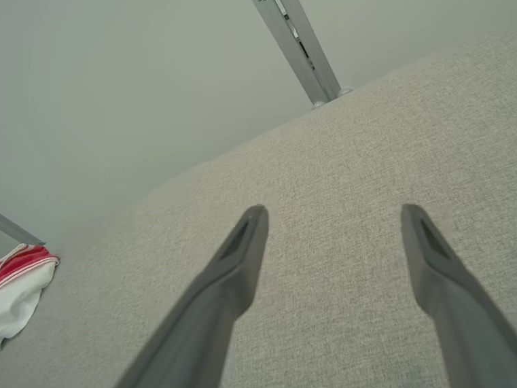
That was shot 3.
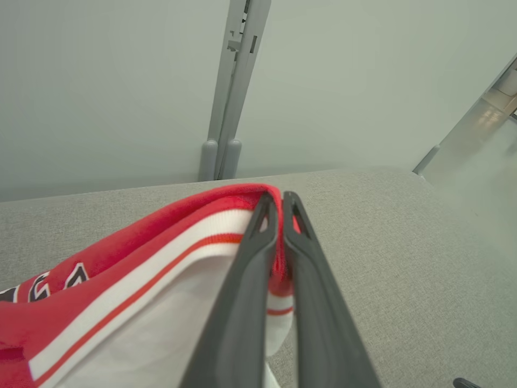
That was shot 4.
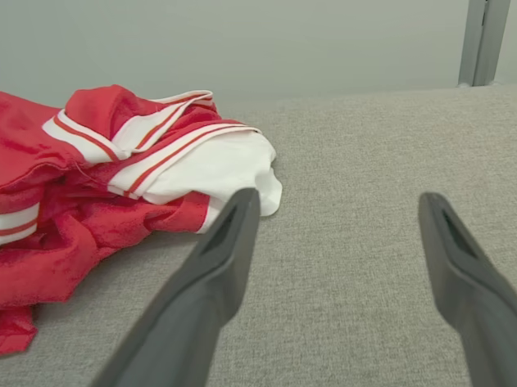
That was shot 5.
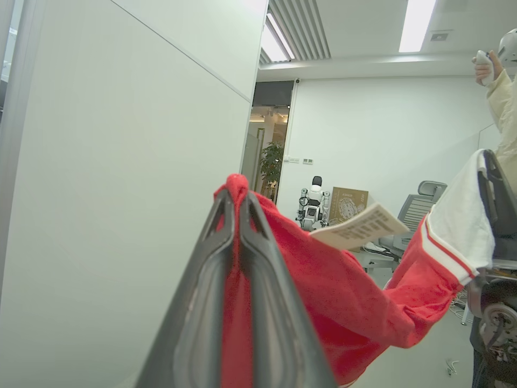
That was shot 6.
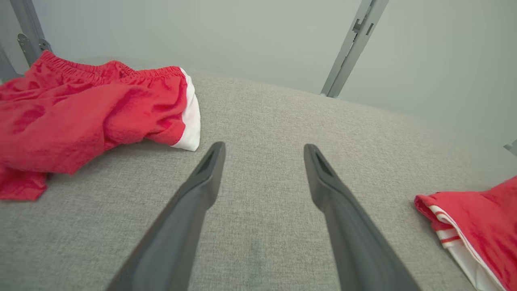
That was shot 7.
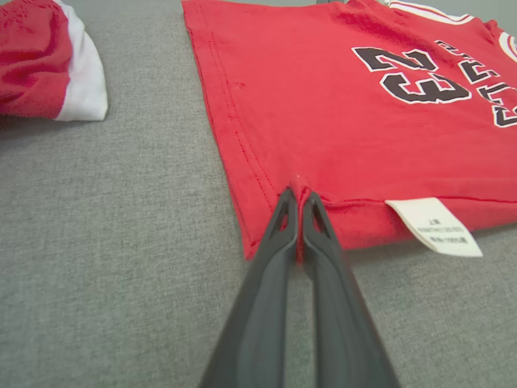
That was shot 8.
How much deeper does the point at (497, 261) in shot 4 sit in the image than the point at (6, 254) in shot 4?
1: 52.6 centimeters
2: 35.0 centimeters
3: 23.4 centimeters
3

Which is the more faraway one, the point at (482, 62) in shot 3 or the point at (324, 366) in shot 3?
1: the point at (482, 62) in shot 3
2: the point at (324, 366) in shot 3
1

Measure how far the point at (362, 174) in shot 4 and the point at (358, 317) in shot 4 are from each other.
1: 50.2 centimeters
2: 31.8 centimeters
2

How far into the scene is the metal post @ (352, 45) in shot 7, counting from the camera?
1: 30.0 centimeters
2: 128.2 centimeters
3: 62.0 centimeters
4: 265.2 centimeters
3

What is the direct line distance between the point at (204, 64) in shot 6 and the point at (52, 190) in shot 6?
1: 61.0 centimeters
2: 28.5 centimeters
1

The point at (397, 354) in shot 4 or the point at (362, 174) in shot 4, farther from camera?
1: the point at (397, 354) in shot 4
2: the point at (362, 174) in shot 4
2

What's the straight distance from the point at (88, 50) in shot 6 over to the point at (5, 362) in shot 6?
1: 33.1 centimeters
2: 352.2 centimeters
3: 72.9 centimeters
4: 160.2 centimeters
3

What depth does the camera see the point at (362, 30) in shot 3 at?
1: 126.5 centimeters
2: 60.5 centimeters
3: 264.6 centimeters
2

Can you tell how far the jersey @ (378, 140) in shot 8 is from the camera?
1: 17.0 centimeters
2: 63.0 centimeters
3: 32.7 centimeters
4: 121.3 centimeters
1

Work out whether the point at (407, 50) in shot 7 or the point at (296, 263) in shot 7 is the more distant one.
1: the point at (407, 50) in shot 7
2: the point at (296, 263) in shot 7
1

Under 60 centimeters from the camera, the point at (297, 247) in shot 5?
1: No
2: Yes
2

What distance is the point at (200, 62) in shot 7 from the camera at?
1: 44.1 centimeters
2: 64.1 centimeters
2

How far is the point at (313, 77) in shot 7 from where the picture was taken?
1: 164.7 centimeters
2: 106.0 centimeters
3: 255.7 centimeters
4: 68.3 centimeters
4

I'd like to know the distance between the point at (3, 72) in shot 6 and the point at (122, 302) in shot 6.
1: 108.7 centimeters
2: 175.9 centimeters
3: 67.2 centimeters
3

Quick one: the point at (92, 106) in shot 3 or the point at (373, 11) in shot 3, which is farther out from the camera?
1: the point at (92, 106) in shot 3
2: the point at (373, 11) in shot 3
1

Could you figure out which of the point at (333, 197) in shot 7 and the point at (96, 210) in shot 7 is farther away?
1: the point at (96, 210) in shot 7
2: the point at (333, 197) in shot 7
1

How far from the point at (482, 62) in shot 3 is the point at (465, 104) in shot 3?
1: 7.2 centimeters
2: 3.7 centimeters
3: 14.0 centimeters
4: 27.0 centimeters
1

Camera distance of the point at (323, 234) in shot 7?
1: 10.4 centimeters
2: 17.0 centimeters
2

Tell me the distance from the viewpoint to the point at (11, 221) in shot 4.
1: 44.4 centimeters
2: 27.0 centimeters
2

